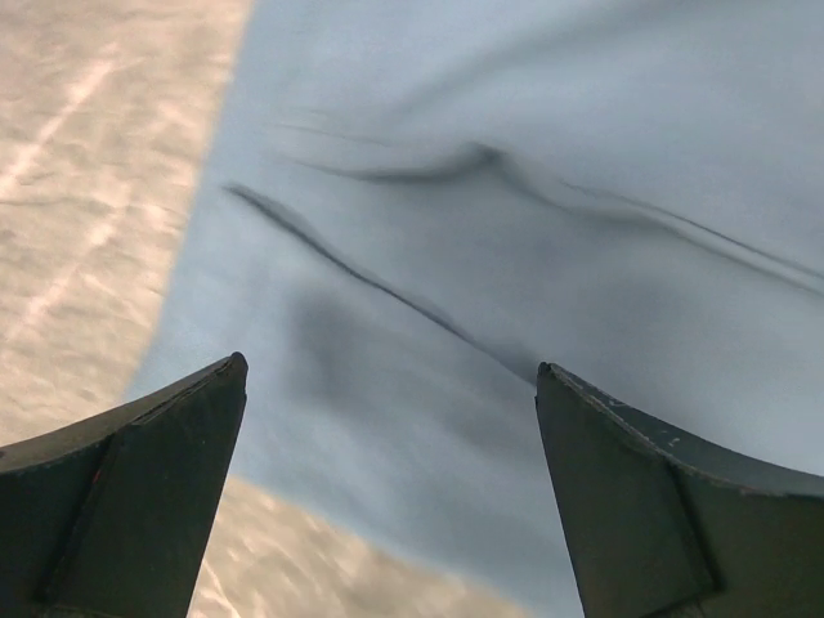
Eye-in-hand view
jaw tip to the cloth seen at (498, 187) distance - 6.7 centimetres
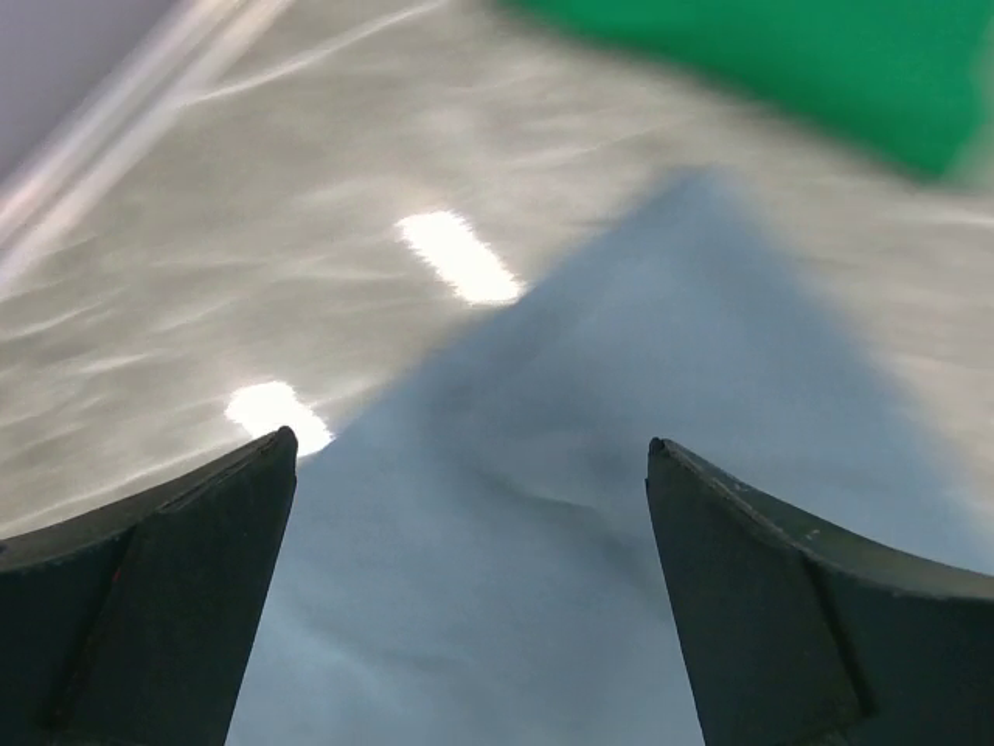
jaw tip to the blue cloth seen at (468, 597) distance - 12.6 centimetres
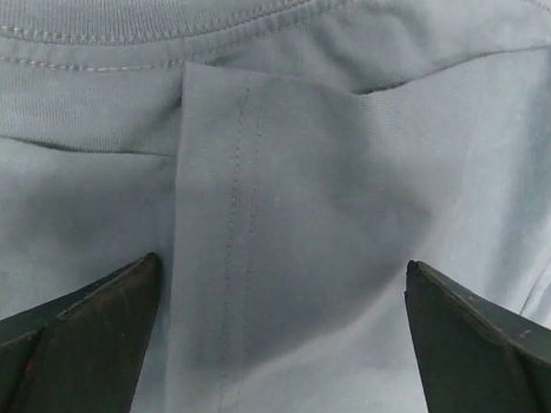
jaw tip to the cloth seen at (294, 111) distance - 5.0 centimetres
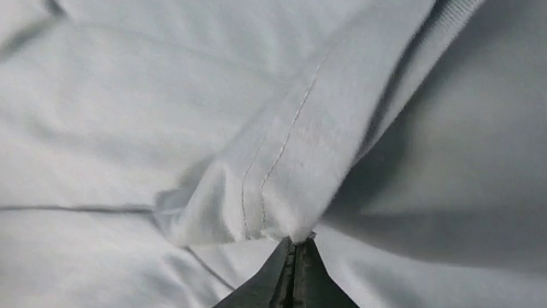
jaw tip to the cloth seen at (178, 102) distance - 9.2 centimetres
